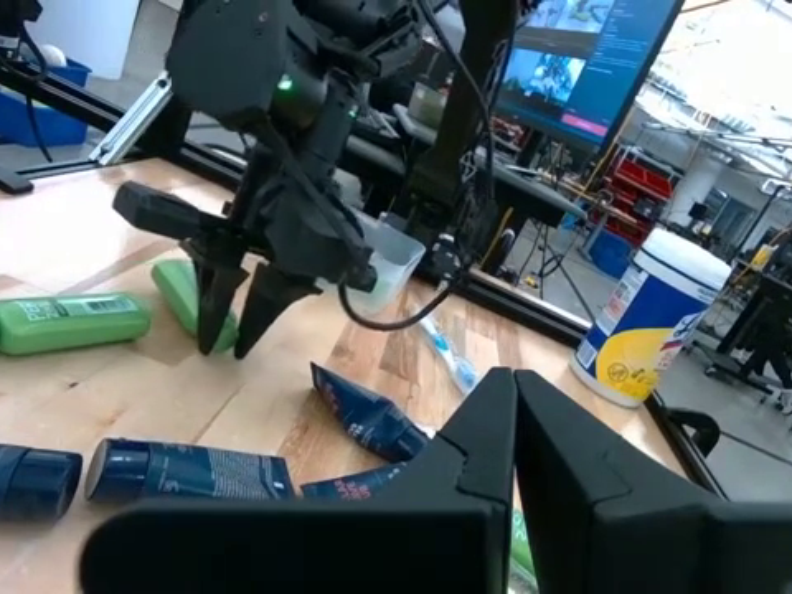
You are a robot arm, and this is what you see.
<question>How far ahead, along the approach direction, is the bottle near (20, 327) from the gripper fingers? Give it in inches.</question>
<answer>~7.0 inches</answer>
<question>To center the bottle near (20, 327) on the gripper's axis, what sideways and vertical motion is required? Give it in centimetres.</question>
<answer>26.1 centimetres to the left; 6.4 centimetres down</answer>
